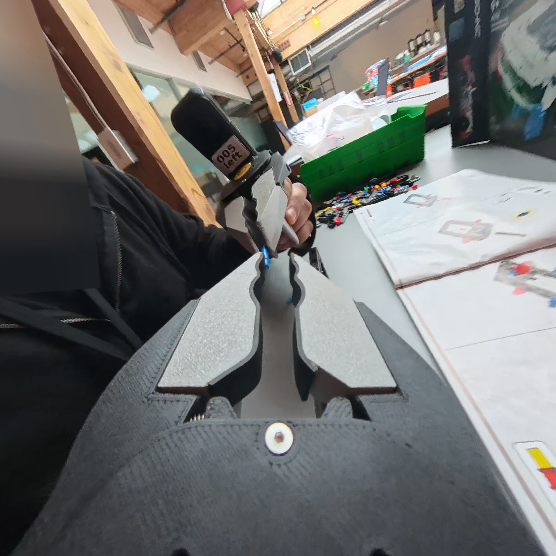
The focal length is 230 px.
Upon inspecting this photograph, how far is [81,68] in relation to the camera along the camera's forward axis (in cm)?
75.6

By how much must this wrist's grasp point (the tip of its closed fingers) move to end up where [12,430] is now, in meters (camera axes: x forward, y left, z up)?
(0.035, 0.214, -0.137)

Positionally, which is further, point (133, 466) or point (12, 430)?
point (12, 430)

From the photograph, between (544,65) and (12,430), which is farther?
(544,65)

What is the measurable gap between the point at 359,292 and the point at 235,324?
8.75 inches

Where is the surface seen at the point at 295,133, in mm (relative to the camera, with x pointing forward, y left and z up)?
(671, -51, 415)

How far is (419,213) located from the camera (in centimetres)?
35.6

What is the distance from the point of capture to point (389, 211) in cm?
40.6

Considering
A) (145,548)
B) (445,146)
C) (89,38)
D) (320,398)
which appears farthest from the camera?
(89,38)

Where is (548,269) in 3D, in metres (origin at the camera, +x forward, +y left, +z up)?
(0.193, -0.224, 0.007)

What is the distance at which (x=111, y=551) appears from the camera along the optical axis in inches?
1.43

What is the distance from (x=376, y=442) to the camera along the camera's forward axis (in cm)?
4.9

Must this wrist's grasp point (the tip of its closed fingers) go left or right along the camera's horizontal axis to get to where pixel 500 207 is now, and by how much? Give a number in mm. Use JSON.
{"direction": "right", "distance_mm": 261}

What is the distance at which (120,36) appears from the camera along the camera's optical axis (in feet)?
9.634

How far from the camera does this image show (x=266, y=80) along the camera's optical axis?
14.068 ft

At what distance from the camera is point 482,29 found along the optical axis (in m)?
0.381

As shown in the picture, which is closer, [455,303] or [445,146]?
[455,303]

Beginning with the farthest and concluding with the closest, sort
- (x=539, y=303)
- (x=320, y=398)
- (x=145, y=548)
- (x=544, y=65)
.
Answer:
(x=544, y=65) → (x=539, y=303) → (x=320, y=398) → (x=145, y=548)

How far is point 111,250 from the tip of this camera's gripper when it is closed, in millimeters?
261

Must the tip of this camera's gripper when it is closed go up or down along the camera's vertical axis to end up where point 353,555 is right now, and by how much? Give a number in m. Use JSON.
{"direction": "down", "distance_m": 0.057}

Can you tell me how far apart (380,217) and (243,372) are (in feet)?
1.311

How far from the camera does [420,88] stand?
109.4 cm

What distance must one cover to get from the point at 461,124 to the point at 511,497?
613 mm

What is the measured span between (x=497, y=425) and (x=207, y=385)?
170 millimetres

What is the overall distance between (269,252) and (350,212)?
362mm

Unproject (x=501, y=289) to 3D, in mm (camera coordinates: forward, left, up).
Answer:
(197, -188, -10)

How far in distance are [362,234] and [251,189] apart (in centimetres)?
23.0
